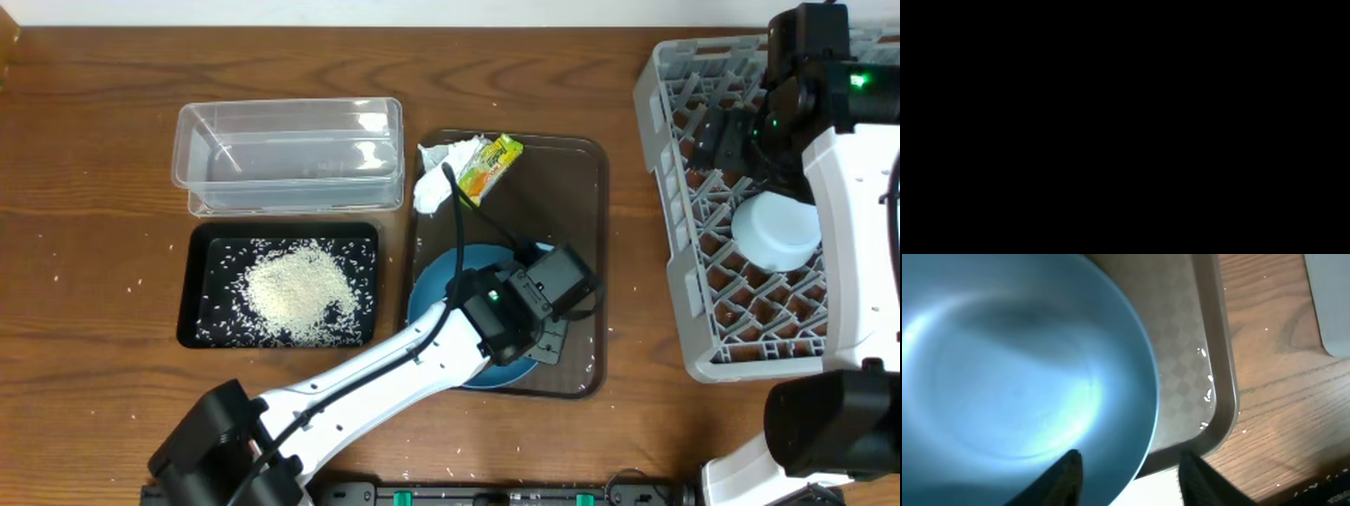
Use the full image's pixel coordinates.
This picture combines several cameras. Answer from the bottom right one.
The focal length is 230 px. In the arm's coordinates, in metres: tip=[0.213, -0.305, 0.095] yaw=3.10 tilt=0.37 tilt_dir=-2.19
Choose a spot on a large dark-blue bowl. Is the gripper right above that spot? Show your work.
Large dark-blue bowl: at (1007, 359)
Where the gripper would land: (1102, 403)
Offset right in the picture ≈ -0.073 m
Offset up in the picture ≈ 0.036 m
Picture right, in the arm's axes = (cos(yaw), sin(yaw)) = (cos(3.10), sin(3.10)) = (-0.999, 0.042)
Picture up, in the arm's axes = (-sin(yaw), cos(yaw)) = (-0.042, -0.999)
Move = offset right × picture right + offset up × picture up = -0.073 × (-0.999, 0.042) + 0.036 × (-0.042, -0.999) = (0.071, -0.039) m
New position = tip + move = (0.213, -0.305) + (0.071, -0.039) = (0.284, -0.344) m
Length of the move = √(0.071² + (-0.039)²) = 0.081 m
Lined up (within 0.02 m)? 0.081 ≥ 0.02, so no
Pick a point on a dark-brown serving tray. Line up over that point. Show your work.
Dark-brown serving tray: at (1182, 338)
Where the gripper would land: (1102, 403)
Offset right in the picture ≈ 0.069 m
Offset up in the picture ≈ 0.054 m
Picture right, in the arm's axes = (cos(yaw), sin(yaw)) = (cos(3.10), sin(3.10)) = (-0.999, 0.042)
Picture up, in the arm's axes = (-sin(yaw), cos(yaw)) = (-0.042, -0.999)
Move = offset right × picture right + offset up × picture up = 0.069 × (-0.999, 0.042) + 0.054 × (-0.042, -0.999) = (-0.071, -0.051) m
New position = tip + move = (0.213, -0.305) + (-0.071, -0.051) = (0.142, -0.356) m
Length of the move = √((-0.071)² + (-0.051)²) = 0.087 m
Already lined up (within 0.02 m)? 0.087 ≥ 0.02, so no
